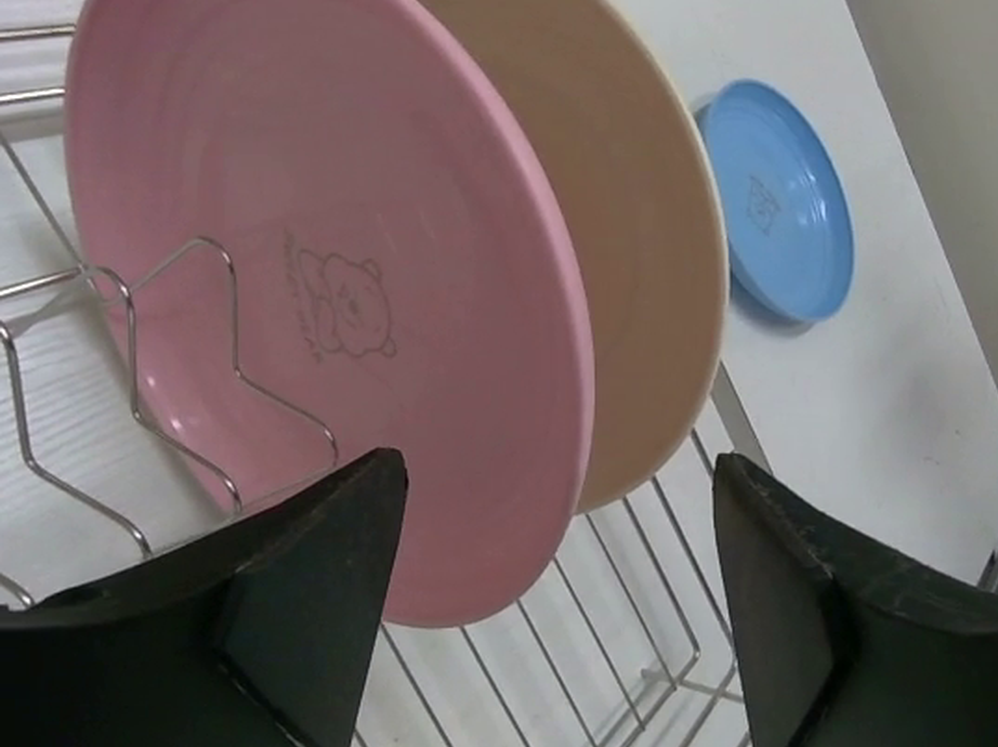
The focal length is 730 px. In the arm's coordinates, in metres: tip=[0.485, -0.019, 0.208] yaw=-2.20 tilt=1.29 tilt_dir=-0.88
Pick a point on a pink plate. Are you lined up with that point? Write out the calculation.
Pink plate: pixel (270, 101)
Where the gripper would land if it went straight down: (252, 538)
Offset right in the image ≈ -0.051 m (as if seen from straight overhead; perspective puts the point's pixel right of the landing spot)
Offset up in the image ≈ 0.096 m
Image right, in the arm's axes = (cos(yaw), sin(yaw)) = (cos(-2.20), sin(-2.20)) = (-0.589, -0.808)
Image up, in the arm's axes = (-sin(yaw), cos(yaw)) = (0.808, -0.589)
Move = offset right × image right + offset up × image up = -0.051 × (-0.589, -0.808) + 0.096 × (0.808, -0.589) = (0.108, -0.015) m
Target = tip + move = (0.485, -0.019) + (0.108, -0.015) = (0.593, -0.034) m
Distance to move = √(0.108² + (-0.015)²) = 0.109 m
Lined up (within 0.02 m)? 0.109 ≥ 0.02, so no
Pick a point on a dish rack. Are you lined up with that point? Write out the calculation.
Dish rack: pixel (580, 705)
Where the gripper would land if it went straight down: (252, 538)
Offset right in the image ≈ 0.178 m
Offset up in the image ≈ -0.073 m
Image right, in the arm's axes = (cos(yaw), sin(yaw)) = (cos(-2.20), sin(-2.20)) = (-0.589, -0.808)
Image up, in the arm's axes = (-sin(yaw), cos(yaw)) = (0.808, -0.589)
Move = offset right × image right + offset up × image up = 0.178 × (-0.589, -0.808) + (-0.073) × (0.808, -0.589) = (-0.164, -0.101) m
Target = tip + move = (0.485, -0.019) + (-0.164, -0.101) = (0.321, -0.120) m
Distance to move = √((-0.164)² + (-0.101)²) = 0.193 m
Lined up (within 0.02 m)? 0.193 ≥ 0.02, so no
